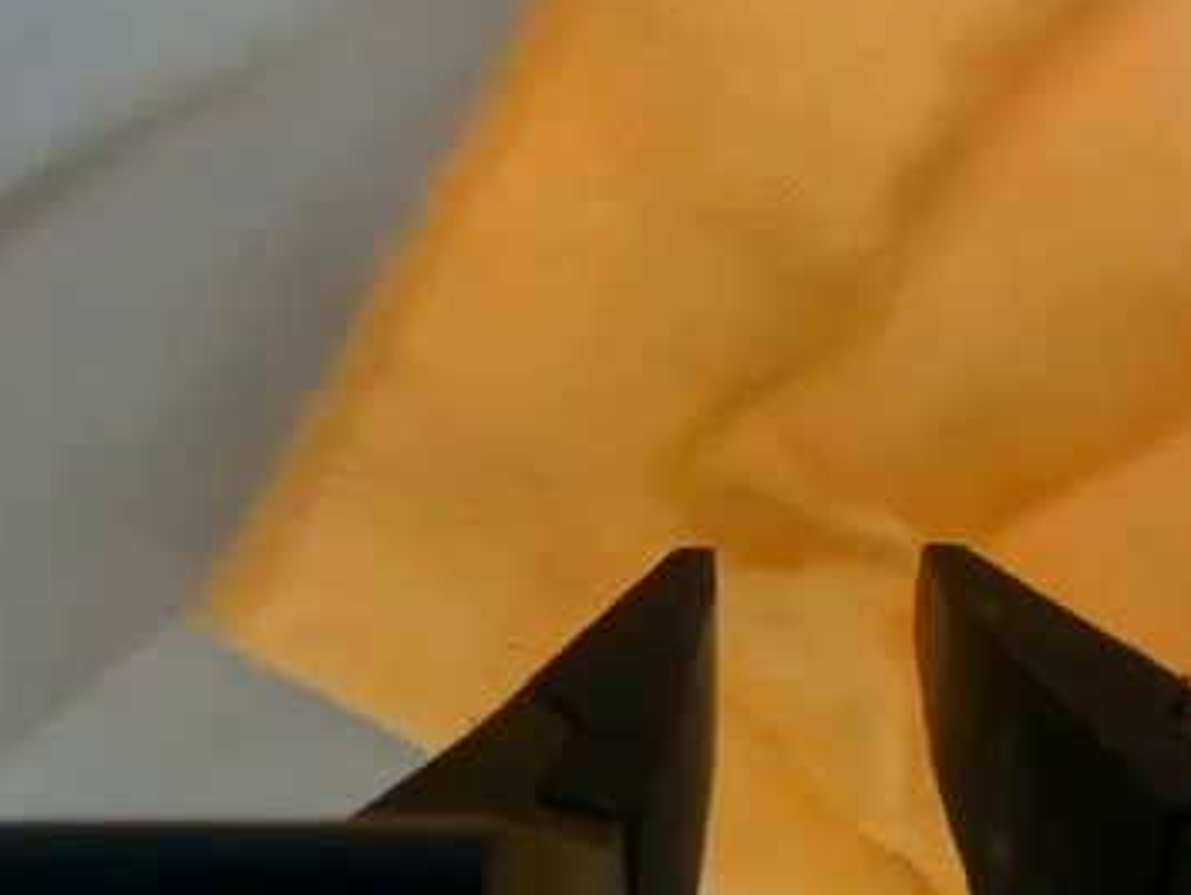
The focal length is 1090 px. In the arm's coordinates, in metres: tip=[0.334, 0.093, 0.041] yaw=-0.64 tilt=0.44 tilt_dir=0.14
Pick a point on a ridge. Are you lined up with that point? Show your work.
Ridge: pixel (805, 526)
Spot straight below the gripper: (689, 544)
Gap right in the image ≈ 0.016 m
Gap up in the image ≈ 0.002 m
Image right, in the arm's axes = (cos(yaw), sin(yaw)) = (cos(-0.64), sin(-0.64)) = (0.802, -0.597)
Image up, in the arm's axes = (-sin(yaw), cos(yaw)) = (0.597, 0.802)
Move = gap right × image right + gap up × image up = 0.016 × (0.802, -0.597) + 0.002 × (0.597, 0.802) = (0.014, -0.008) m
New position = tip + move = (0.334, 0.093) + (0.014, -0.008) = (0.348, 0.085) m
Length of the move = √(0.014² + (-0.008)²) = 0.016 m
Lined up (within 0.02 m)? 0.016 < 0.02, so yes
